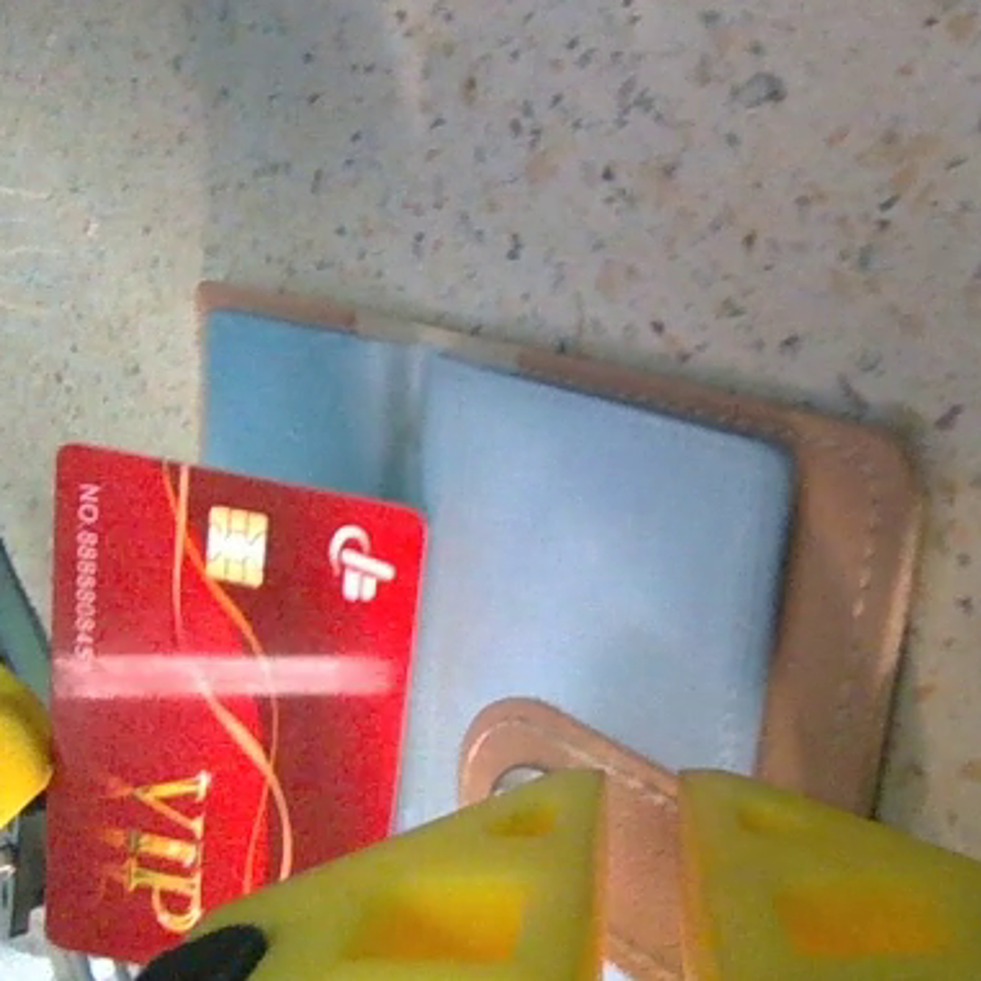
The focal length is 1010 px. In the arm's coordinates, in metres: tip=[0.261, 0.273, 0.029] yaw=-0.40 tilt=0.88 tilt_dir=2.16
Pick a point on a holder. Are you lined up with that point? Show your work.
Holder: pixel (598, 562)
Where the gripper would land if lowered straight down: (782, 764)
Error right in the picture ≈ -0.018 m
Error up in the picture ≈ 0.020 m
Picture right, in the arm's axes = (cos(yaw), sin(yaw)) = (cos(-0.40), sin(-0.40)) = (0.921, -0.389)
Picture up, in the arm's axes = (-sin(yaw), cos(yaw)) = (0.389, 0.921)
Move = error right × picture right + error up × picture up = -0.018 × (0.921, -0.389) + 0.020 × (0.389, 0.921) = (-0.009, 0.025) m
Target = tip + move = (0.261, 0.273) + (-0.009, 0.025) = (0.252, 0.298) m
Length of the move = √((-0.009)² + 0.025²) = 0.027 m
Lined up (within 0.02 m)? 0.027 ≥ 0.02, so no
